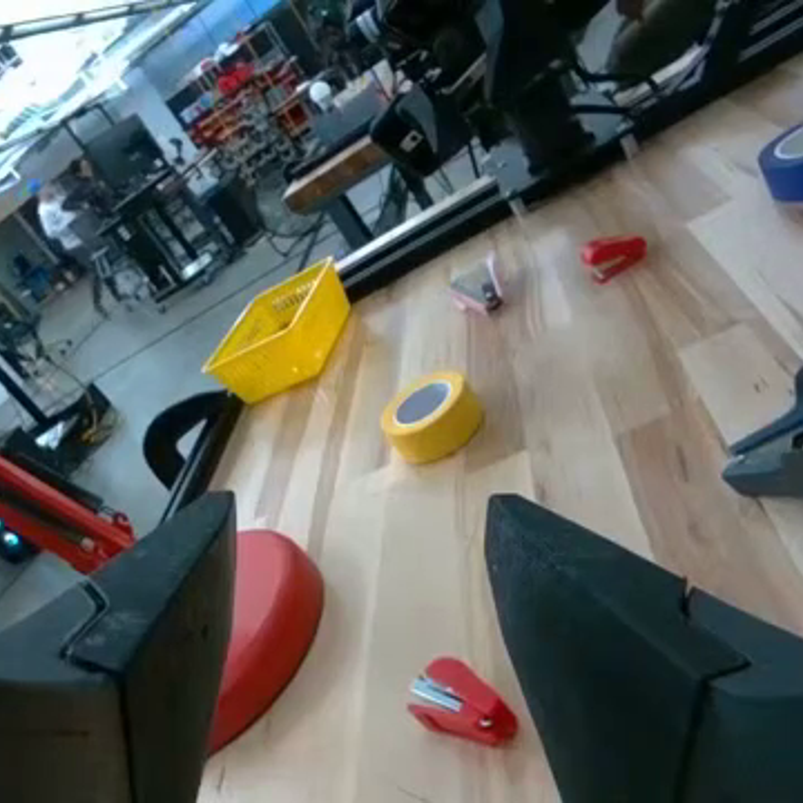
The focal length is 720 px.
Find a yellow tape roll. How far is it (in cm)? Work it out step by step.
Position in the image: (433, 411)
Edges: (394, 443), (472, 391)
Size in the image = √((472 − 394)² + (443 − 391)²) = 94 px
Physical size ≈ 5.7 cm
Depth = focal length × physical size ÷ size in the image = 720 × 5.7 ÷ 94 = 43.7 cm
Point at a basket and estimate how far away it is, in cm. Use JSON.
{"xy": [271, 355], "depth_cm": 67.0}
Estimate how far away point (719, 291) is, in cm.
40.2
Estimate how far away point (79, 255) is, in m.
4.988
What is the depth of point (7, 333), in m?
4.574
